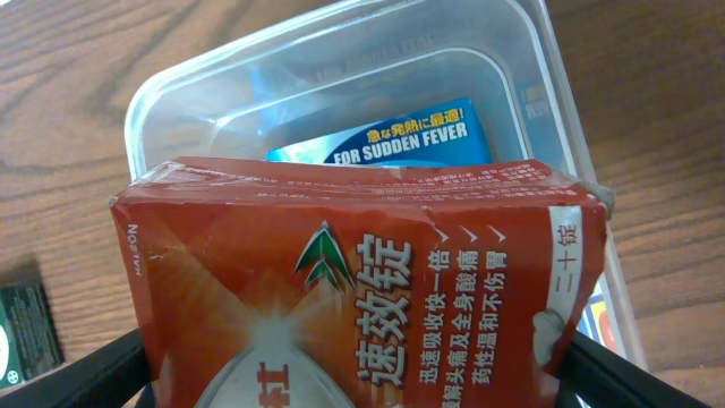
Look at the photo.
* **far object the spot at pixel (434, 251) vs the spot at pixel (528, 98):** the spot at pixel (528, 98)
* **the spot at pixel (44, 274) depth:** 25.9 cm
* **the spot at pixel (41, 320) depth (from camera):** 24.9 cm
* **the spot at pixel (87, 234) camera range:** 25.0 cm
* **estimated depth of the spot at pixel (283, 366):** 6.8 cm
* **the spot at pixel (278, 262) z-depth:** 6.2 cm
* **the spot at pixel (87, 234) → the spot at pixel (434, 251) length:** 27.5 cm
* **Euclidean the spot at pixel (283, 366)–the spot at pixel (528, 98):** 17.3 cm
